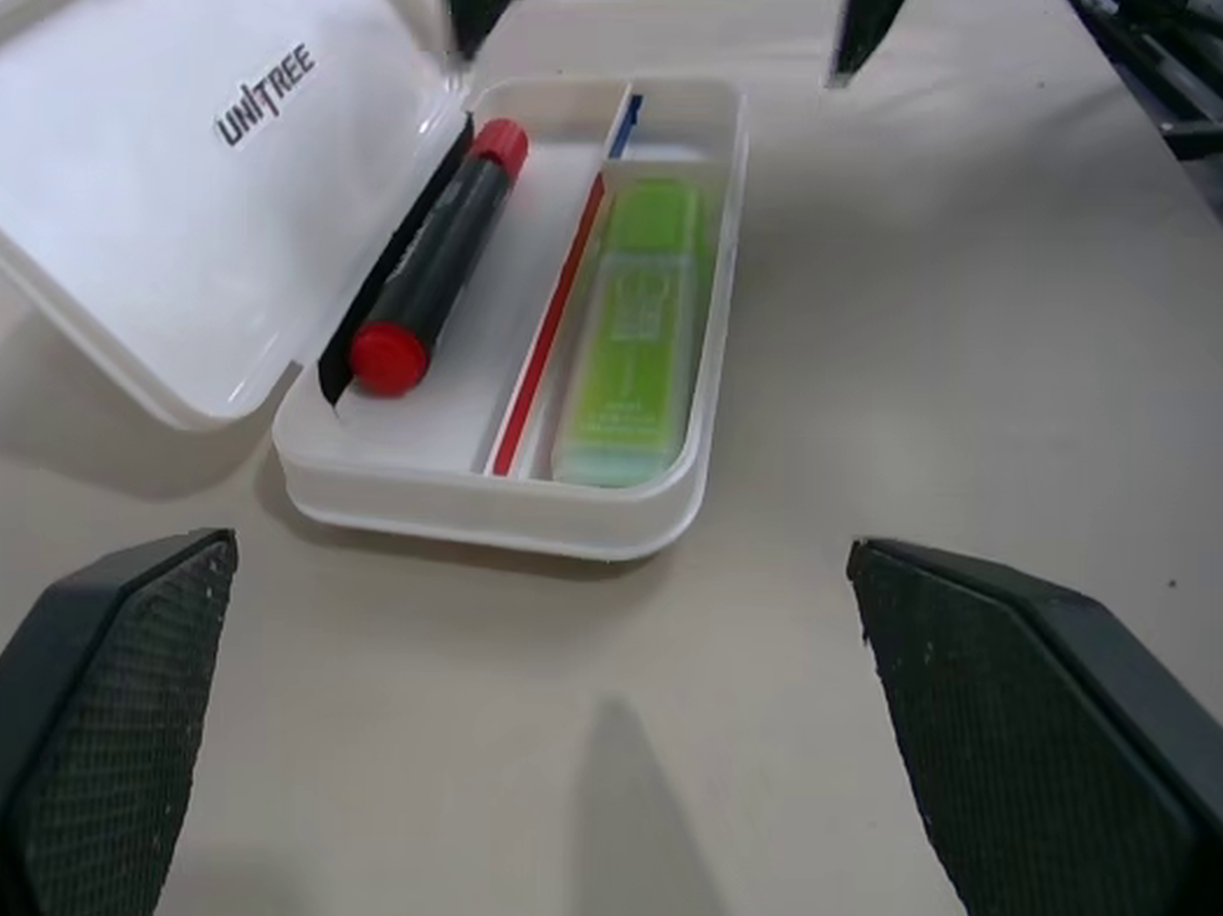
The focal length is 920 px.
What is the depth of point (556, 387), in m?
0.219
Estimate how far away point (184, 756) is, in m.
0.086
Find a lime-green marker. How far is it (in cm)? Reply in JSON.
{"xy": [621, 428], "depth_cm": 18.7}
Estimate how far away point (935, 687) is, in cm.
8.6
